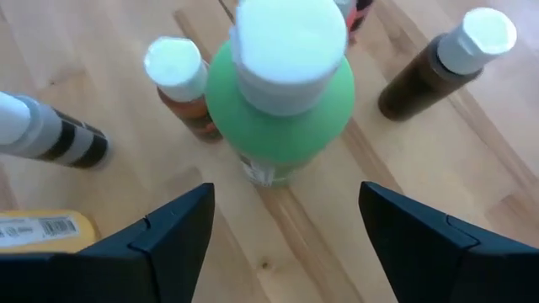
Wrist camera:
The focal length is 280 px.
1. If the camera were focused on the matt white cap at pixel (13, 108), would switching to the green bottle at pixel (280, 88) mean focusing farther away?
No
2. If the camera fired its flash, would the matt white cap at pixel (13, 108) catch more of that light than the green bottle at pixel (280, 88)?
No
3. To slide the green bottle at pixel (280, 88) horizontally in the image until it touches the matt white cap at pixel (13, 108), which way does the green bottle at pixel (280, 88) move, left or right?
Left
4. If the arm must approach the matt white cap at pixel (13, 108) from the side without crossing over the green bottle at pixel (280, 88) in the image, should it come from the right or left?
Left
